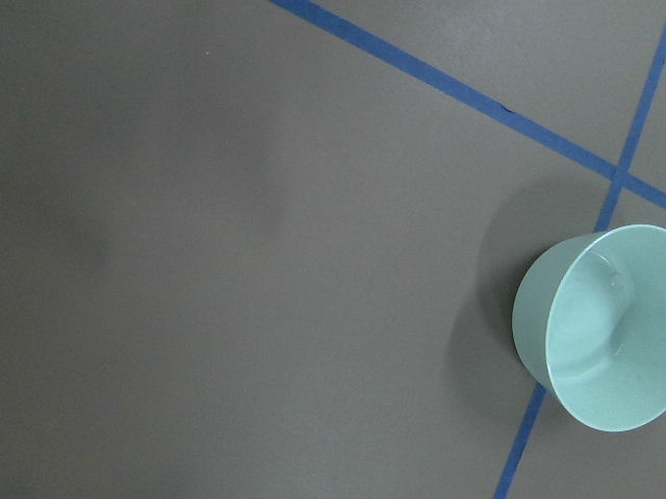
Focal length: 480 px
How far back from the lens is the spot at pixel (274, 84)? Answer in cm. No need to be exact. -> That's 25cm.
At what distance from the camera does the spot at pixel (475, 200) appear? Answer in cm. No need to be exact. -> Its depth is about 29cm.
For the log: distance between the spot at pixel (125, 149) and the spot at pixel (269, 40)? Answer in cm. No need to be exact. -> Just about 9cm.
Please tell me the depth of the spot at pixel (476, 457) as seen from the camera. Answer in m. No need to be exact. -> Approximately 0.31m.
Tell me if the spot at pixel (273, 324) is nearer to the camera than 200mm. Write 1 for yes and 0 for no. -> 0
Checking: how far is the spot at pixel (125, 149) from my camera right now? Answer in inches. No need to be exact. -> That's 9in.
